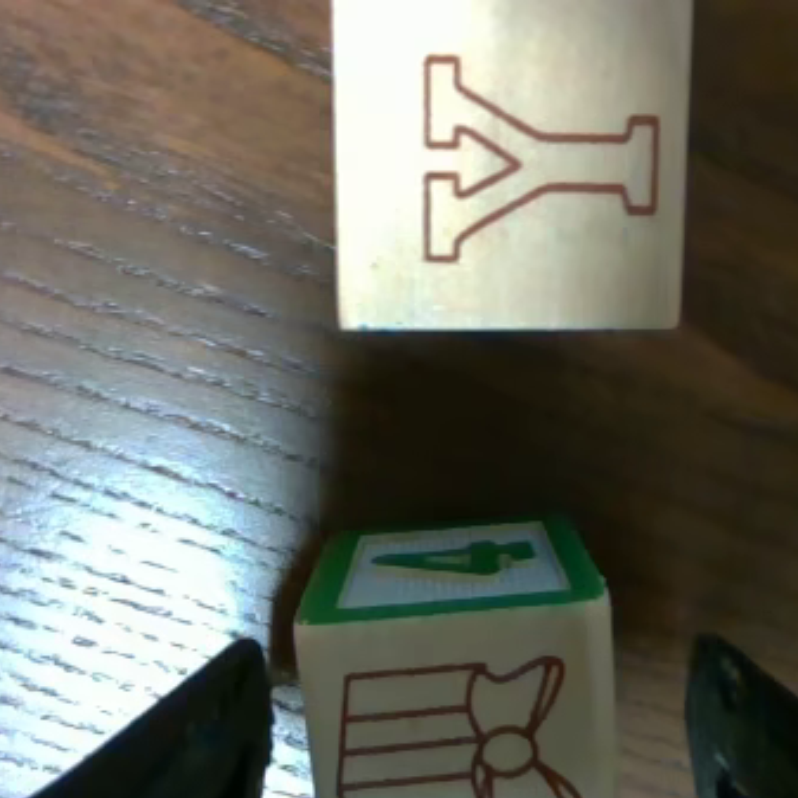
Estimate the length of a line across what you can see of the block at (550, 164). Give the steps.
Physical size ~ 2.9 cm
Edges: (337, 164), (685, 164)
Apparent size = 685 - 337 = 348 px
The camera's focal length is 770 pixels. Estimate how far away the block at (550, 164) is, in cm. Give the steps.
Distance from the camera = focal length * physical size / apparent size = 770 * 2.9 / 348 = 6.4 cm
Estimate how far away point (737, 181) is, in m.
0.09
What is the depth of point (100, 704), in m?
0.10
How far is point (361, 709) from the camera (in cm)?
7.3
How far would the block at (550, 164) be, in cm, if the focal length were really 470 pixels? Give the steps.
Distance from the camera = focal length * physical size / apparent size = 470 * 2.9 / 348 = 3.9 cm
